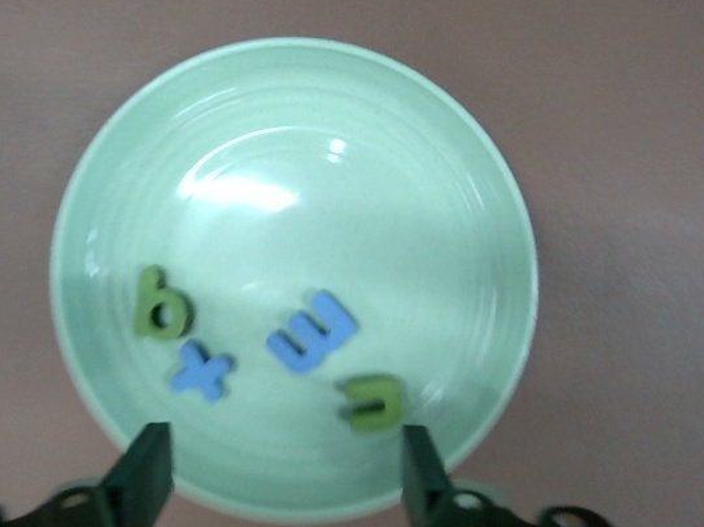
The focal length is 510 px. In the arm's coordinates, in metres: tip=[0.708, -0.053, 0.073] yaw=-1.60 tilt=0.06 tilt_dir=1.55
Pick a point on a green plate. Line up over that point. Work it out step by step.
Green plate: at (288, 107)
Going straight down, the gripper lands at: (304, 390)
Error right in the picture ≈ -0.004 m
Error up in the picture ≈ 0.127 m
Picture right, in the arm's axes = (cos(yaw), sin(yaw)) = (cos(-1.60), sin(-1.60)) = (-0.029, -1.000)
Picture up, in the arm's axes = (-sin(yaw), cos(yaw)) = (1.000, -0.029)
Move = error right × picture right + error up × picture up = -0.004 × (-0.029, -1.000) + 0.127 × (1.000, -0.029) = (0.127, 0.000) m
New position = tip + move = (0.708, -0.053) + (0.127, 0.000) = (0.835, -0.053) m
Distance to move = √(0.127² + 0.000²) = 0.127 m
Lined up already (within 0.02 m)? 0.127 ≥ 0.02, so no
